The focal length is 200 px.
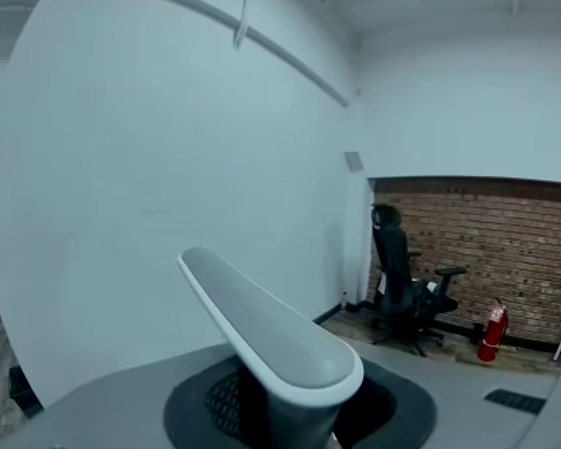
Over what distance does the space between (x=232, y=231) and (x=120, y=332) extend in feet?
2.293

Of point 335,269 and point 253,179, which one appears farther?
point 335,269

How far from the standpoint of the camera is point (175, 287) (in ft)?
2.785

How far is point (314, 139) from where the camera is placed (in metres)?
1.470

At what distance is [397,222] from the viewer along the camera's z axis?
45.75 inches

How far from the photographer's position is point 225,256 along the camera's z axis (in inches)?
40.58

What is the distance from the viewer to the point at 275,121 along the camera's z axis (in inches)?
46.84

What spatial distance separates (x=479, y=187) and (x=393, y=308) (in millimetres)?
1269

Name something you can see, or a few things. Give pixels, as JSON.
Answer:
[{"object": "dustpan handle", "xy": [269, 339]}]

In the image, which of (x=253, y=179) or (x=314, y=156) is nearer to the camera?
(x=253, y=179)

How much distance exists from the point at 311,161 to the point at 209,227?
2.959ft

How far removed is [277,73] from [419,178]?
57.35 inches

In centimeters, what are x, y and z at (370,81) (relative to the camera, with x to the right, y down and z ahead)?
(88.7, -146.8, 172.9)

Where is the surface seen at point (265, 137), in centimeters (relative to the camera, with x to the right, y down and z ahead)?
(-8.9, -51.1, 115.4)

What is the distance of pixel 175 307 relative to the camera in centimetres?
84.7

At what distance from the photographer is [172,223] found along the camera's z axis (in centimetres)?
83.5

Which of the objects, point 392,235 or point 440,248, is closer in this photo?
point 392,235

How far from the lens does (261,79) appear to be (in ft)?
3.539
